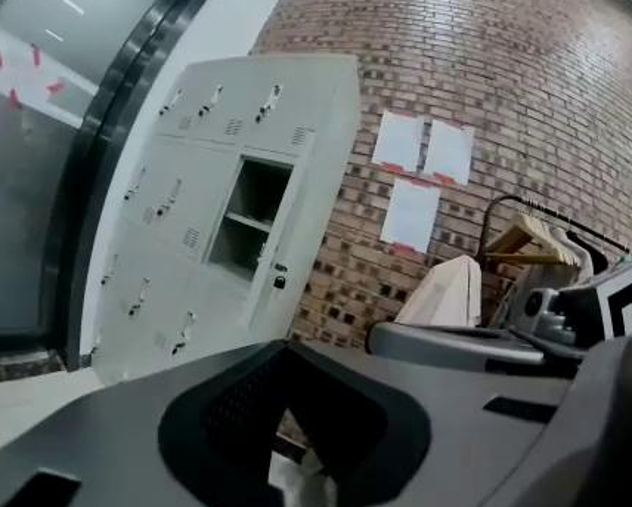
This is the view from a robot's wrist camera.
The distance from the camera to the spot at (111, 359) is 83.1 cm.
The distance between the lens and the spot at (324, 306) is 105.9 cm.
Subtracting the depth of the spot at (467, 356) from that of the spot at (451, 228) gives 85.2 cm.
The spot at (378, 263) sits 101.0 cm from the camera.
The vector from the spot at (111, 359) to the spot at (467, 356) has a length of 142.9 cm.
